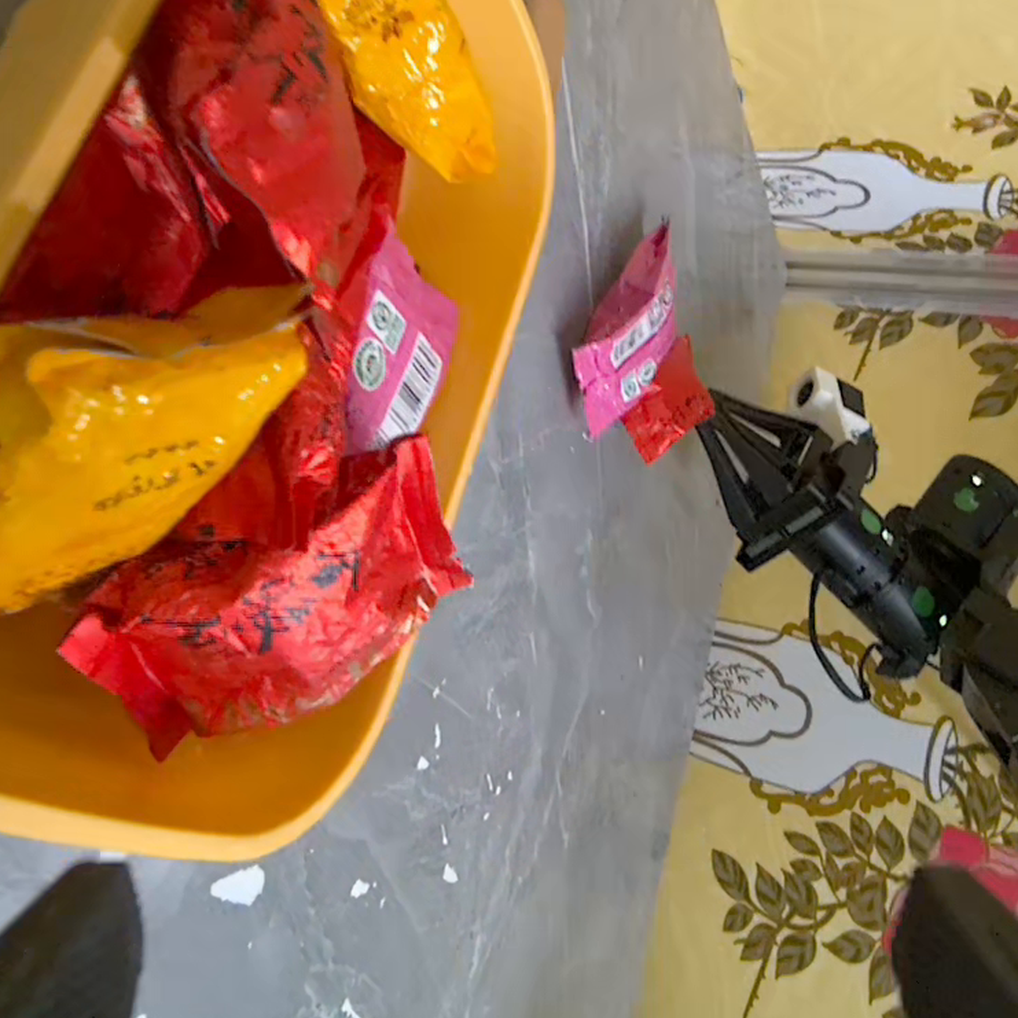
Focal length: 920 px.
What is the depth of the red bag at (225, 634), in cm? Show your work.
Physical size ≈ 9.4 cm
Endpoints: (105, 689), (448, 533)
Size in pixels = √((448 − 105)² + (689 − 533)²) = 377 px
Distance from the camera = focal length × physical size / size in pixels = 920 × 9.4 / 377 = 22.9 cm
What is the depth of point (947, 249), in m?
0.927
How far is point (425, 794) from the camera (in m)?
0.421
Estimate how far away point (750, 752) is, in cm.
85.1
